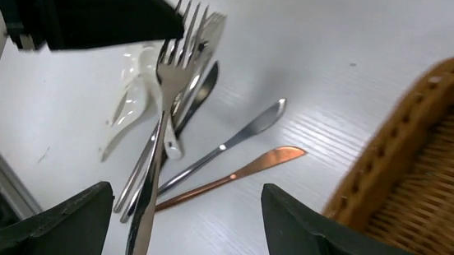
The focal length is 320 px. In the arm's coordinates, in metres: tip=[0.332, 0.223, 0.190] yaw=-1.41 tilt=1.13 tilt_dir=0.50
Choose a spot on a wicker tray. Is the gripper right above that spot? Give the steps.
Wicker tray: pixel (394, 197)
Spot straight below the gripper: (301, 193)
Gap right in the image ≈ 0.072 m
Gap up in the image ≈ -0.002 m
Image right, in the arm's axes = (cos(yaw), sin(yaw)) = (cos(-1.41), sin(-1.41)) = (0.160, -0.987)
Image up, in the arm's axes = (-sin(yaw), cos(yaw)) = (0.987, 0.160)
Move = gap right * image right + gap up * image up = 0.072 * (0.160, -0.987) + (-0.002) * (0.987, 0.160) = (0.010, -0.071) m
Goal = tip + move = (0.332, 0.223) + (0.010, -0.071) = (0.342, 0.152) m
Distance to move = sqrt(0.010^2 + (-0.071)^2) = 0.072 m
Lined up (within 0.02 m)? 0.072 >= 0.02, so no
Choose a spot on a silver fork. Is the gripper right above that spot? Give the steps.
Silver fork: pixel (175, 71)
Spot straight below the gripper: (301, 193)
Gap right in the image ≈ -0.057 m
Gap up in the image ≈ 0.090 m
Image right, in the arm's axes = (cos(yaw), sin(yaw)) = (cos(-1.41), sin(-1.41)) = (0.160, -0.987)
Image up, in the arm's axes = (-sin(yaw), cos(yaw)) = (0.987, 0.160)
Move = gap right * image right + gap up * image up = -0.057 * (0.160, -0.987) + 0.090 * (0.987, 0.160) = (0.080, 0.071) m
Goal = tip + move = (0.332, 0.223) + (0.080, 0.071) = (0.412, 0.294) m
Distance to move = sqrt(0.080^2 + 0.071^2) = 0.107 m
Lined up (within 0.02 m)? 0.107 >= 0.02, so no
